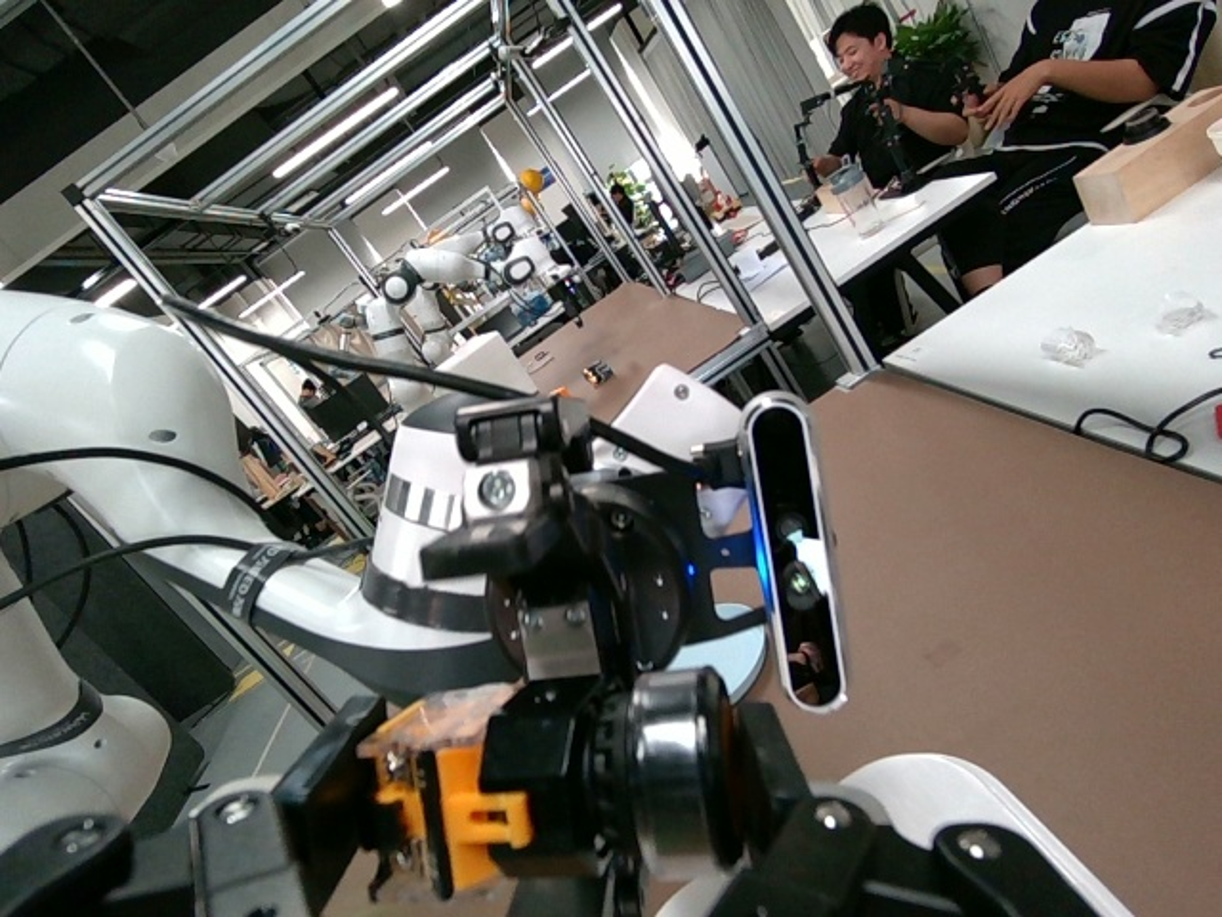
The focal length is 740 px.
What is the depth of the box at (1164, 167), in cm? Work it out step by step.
Actual size: about 10.0 cm
Endpoints: (1147, 141), (1181, 192)
Apparent size = sqrt((1181 - 1147)^2 + (192 - 141)^2) = 61 px
Depth = focal length * actual size / apparent size = 740 * 10.0 / 61 = 121.3 cm
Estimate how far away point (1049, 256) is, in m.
1.268
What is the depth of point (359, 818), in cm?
13.5
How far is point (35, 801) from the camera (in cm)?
49.0
